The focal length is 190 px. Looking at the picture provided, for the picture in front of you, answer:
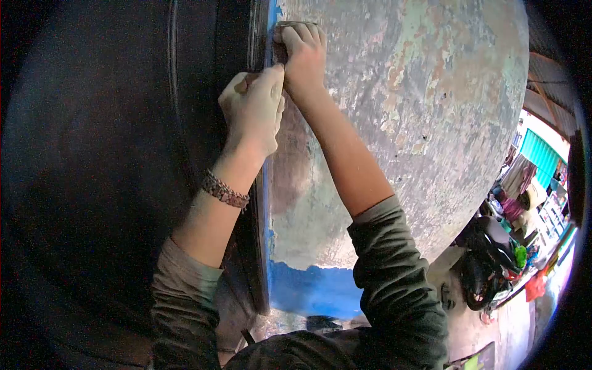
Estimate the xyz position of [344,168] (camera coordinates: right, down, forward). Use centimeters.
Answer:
(7.1, -1.3, 24.8)

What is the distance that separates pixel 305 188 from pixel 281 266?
421mm

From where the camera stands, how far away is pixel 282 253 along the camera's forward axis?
0.629 metres

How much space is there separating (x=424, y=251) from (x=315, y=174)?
1.467 feet

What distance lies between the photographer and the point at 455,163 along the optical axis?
0.301 meters

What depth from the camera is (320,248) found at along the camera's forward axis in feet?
1.851

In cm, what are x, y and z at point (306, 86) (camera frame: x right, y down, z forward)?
(1.9, -12.2, 23.3)

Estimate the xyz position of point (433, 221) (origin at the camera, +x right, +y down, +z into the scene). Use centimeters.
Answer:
(38.3, 11.5, 39.9)

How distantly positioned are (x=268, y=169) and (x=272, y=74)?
0.863 ft

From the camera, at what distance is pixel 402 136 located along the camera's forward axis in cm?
31.3

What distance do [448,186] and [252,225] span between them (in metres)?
0.497

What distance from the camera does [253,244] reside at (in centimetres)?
51.6

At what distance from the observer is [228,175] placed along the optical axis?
6.92 inches

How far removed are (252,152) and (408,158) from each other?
315mm

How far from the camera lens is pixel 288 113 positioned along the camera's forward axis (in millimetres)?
348

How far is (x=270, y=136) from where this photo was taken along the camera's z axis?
0.649ft

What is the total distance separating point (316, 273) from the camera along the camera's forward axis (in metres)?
0.670

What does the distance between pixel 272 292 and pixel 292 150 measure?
0.896m
